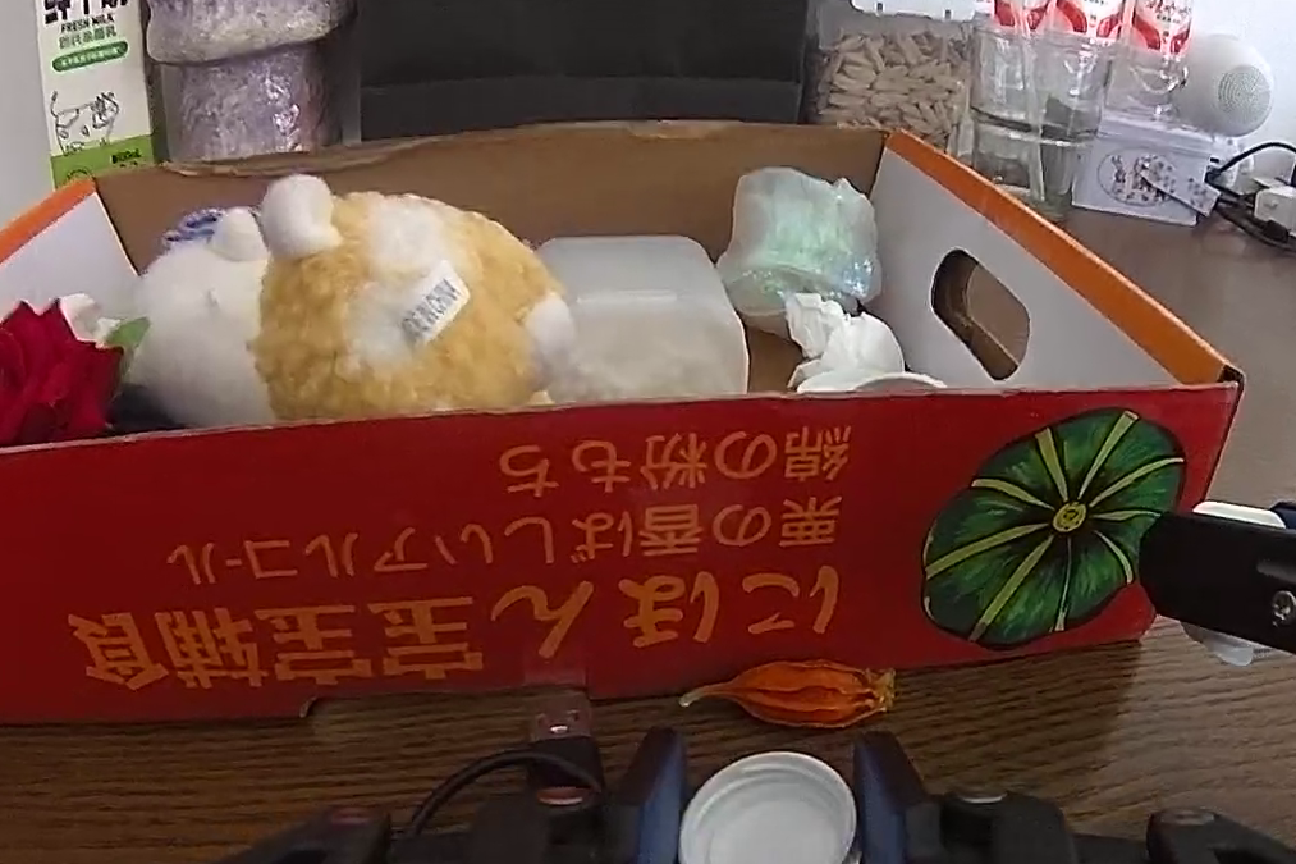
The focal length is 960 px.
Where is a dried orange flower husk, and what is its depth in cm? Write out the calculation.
Position in the image: (807, 691)
Edges: (683, 695), (894, 695)
Size in the image = 894 - 683 = 211 px
Real size ≈ 4.3 cm
Distance from the camera = focal length * real size / size in the image = 960 * 4.3 / 211 = 19.6 cm
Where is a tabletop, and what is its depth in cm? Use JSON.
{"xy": [14, 840], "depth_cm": 14.2}
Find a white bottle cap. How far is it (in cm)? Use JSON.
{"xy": [769, 850], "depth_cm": 13.2}
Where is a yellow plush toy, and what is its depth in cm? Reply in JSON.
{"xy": [395, 316], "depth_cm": 14.2}
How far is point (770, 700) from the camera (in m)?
0.188
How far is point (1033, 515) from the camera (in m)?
0.185
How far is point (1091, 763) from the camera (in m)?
0.190
